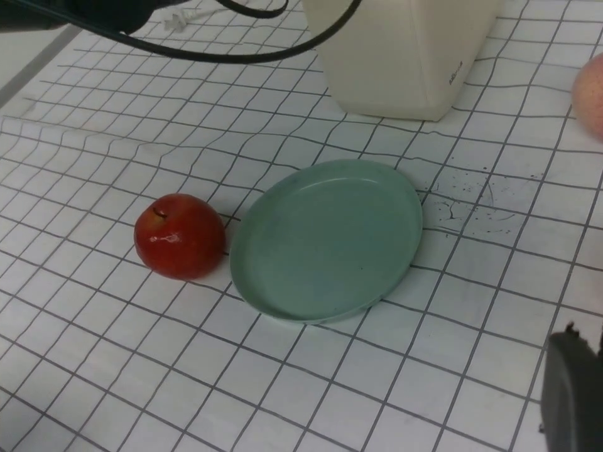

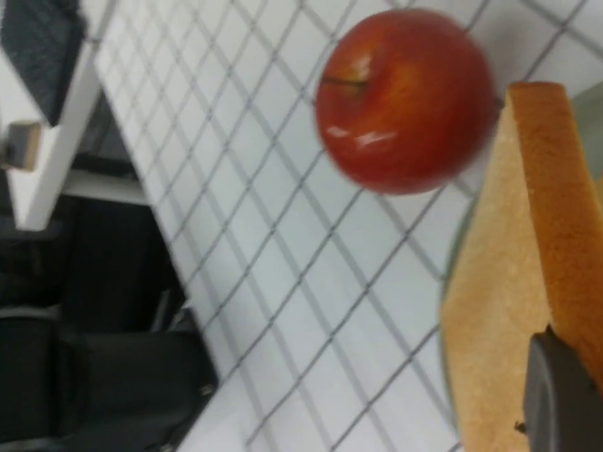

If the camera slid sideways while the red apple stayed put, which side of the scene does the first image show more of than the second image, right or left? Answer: right
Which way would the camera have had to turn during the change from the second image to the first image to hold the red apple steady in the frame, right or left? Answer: left
